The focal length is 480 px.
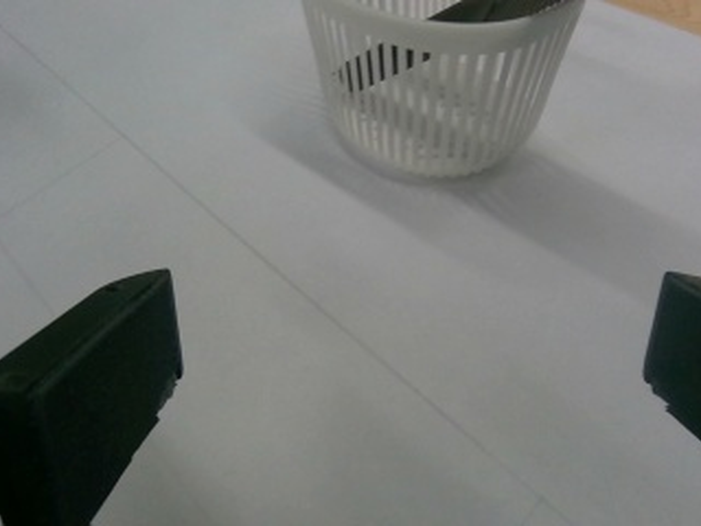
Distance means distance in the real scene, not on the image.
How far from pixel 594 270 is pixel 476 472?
0.110 m

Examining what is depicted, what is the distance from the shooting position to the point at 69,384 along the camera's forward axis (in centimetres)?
6.1

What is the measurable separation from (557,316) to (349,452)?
0.361 ft

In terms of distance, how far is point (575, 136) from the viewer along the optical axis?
0.267 metres

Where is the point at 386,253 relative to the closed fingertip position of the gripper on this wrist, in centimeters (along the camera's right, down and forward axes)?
(0.6, -1.1, 12.9)

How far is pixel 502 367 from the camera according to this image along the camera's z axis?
204mm

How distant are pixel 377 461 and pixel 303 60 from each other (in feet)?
0.865

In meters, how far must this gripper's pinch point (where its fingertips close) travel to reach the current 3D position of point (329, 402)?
0.109

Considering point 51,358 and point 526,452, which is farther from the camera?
point 526,452

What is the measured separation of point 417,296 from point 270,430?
0.290 ft

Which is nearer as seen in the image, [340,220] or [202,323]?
[202,323]

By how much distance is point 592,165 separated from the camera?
0.256m

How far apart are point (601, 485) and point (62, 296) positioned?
261mm

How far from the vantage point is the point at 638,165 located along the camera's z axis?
9.94 inches

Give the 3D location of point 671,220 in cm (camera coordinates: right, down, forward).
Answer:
(16.2, -2.2, 23.3)

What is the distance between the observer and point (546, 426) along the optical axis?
0.189 metres

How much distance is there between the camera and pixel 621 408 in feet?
0.622

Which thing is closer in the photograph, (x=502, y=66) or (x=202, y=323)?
(x=502, y=66)

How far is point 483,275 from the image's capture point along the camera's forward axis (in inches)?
8.99

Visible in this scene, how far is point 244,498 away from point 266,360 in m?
0.057

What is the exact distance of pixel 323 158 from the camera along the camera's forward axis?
0.279 meters

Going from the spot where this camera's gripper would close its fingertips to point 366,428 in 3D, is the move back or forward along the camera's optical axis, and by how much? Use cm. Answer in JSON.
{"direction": "forward", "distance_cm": 8.5}

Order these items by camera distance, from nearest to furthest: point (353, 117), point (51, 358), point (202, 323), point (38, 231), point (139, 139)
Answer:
point (51, 358), point (202, 323), point (353, 117), point (38, 231), point (139, 139)

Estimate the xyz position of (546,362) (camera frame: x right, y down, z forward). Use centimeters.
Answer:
(8.5, 4.3, 20.3)

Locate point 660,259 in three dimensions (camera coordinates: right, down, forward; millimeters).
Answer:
(149, -2, 222)

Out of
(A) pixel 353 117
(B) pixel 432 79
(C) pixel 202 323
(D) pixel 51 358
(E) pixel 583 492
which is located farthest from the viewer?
(A) pixel 353 117

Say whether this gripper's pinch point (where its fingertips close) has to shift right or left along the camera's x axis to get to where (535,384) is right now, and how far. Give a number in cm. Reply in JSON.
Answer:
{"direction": "right", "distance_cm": 6.6}
